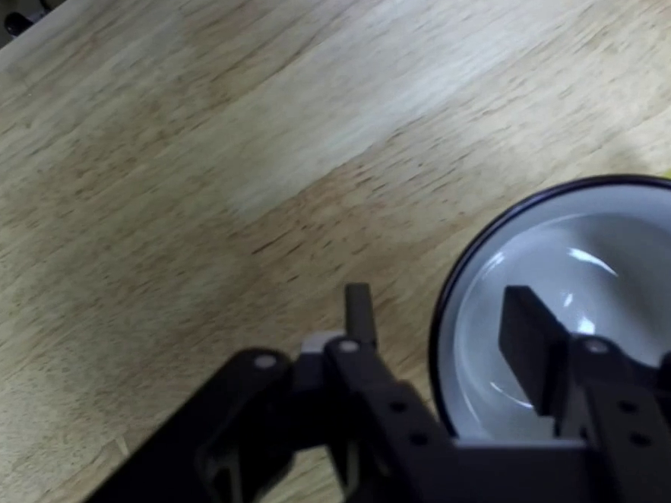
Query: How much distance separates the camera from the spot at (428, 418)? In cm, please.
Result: around 9.3 cm
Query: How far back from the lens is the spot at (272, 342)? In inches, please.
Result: around 9.6 in
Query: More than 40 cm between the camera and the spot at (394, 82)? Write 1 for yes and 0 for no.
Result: 0
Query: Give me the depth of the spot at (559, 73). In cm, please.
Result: around 22.7 cm
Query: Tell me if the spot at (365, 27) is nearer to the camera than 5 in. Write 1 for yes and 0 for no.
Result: 0
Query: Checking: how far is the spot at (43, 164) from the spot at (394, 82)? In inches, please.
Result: around 6.6 in
